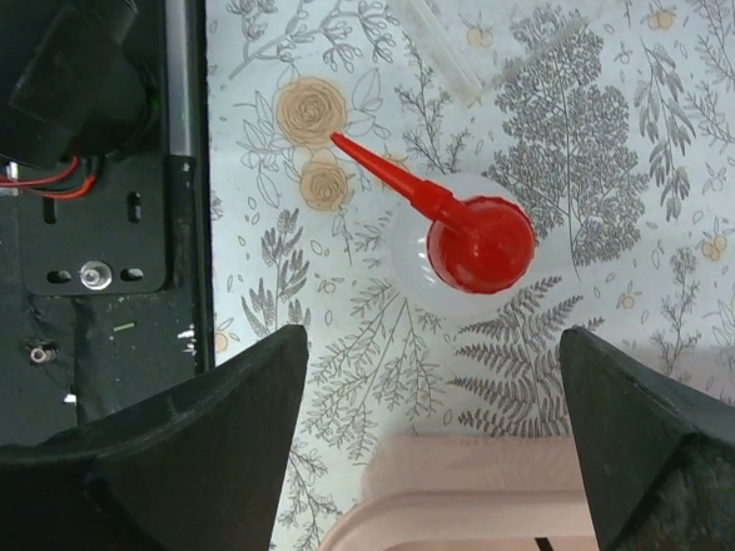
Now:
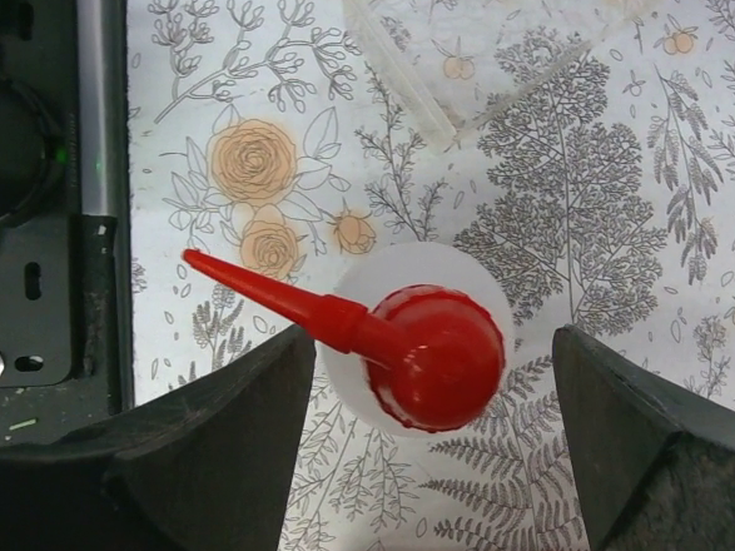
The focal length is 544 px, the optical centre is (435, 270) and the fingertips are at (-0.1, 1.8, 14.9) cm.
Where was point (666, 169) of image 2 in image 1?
[649, 125]
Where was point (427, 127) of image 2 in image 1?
[455, 84]
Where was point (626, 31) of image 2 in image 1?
[617, 9]
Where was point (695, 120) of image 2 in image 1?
[673, 85]
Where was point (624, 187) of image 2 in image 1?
[614, 139]
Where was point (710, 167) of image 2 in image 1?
[685, 124]
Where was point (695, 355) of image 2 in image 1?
[671, 279]
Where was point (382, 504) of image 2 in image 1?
[416, 397]
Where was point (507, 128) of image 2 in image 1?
[519, 88]
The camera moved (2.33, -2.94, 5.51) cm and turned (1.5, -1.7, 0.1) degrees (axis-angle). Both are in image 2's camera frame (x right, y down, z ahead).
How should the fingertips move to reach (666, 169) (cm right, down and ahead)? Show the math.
Match in image 1: (649, 125)
Lens distortion: small
Without the rotation = (649, 125) rotated by (-1.5, 1.7, -0.1) degrees = (666, 138)
Disparity in y = 138 − 169 = -31 px
Pixels from centre = 138 − 270 = -132 px
Depth = (focal length × move down − pixels from centre × move ahead) ÷ disparity = (544 × (-2.94) − (-132) × 5.51) ÷ (-31) = (-1599.36 − (-727.32)) ÷ (-31) = -872.04 ÷ (-31) = 28.1 cm
Right of the camera = (x − centre x) × depth ÷ focal length = (666 − 435) × 28.1 ÷ 544 = 11.9 cm
Down from the camera = (y − centre y) × depth ÷ focal length = (169 − 270) × 28.1 ÷ 544 = -5.2 cm
From the fingertips = (right, down, depth) − fingertips = (11.9, -5.2, 28.1) − (-0.1, 1.8, 14.9) = (12.0, -7.0, 13.2) cm
Between the fingers? no
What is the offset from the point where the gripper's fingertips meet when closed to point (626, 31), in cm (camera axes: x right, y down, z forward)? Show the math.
Match in image 1: (617, 9)
Lens distortion: small
Without the rotation = (617, 9) rotated by (-1.5, 1.7, -0.1) degrees = (632, 23)
Disparity in y = 23 − 31 = -8 px, too small to triangulate
Estimated depth ≈ 27.2 cm
Right of the camera ≈ 9.6 cm
Down from the camera ≈ -12.1 cm
From the fingertips = (right, down, depth) − fingertips = (9.6, -12.1, 27.2) − (-0.1, 1.8, 14.9) = (9.7, -13.9, 12.3) cm
Between the fingers? no
